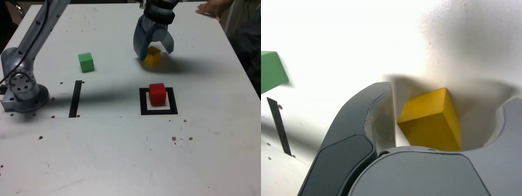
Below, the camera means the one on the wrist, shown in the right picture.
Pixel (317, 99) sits 21 centimetres from the camera.
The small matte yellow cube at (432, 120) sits 12 centimetres from the camera.
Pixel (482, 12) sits 11 centimetres from the camera.
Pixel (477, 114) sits 15 centimetres from the camera.
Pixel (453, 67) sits 14 centimetres from the camera.
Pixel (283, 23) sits 17 centimetres from the camera.
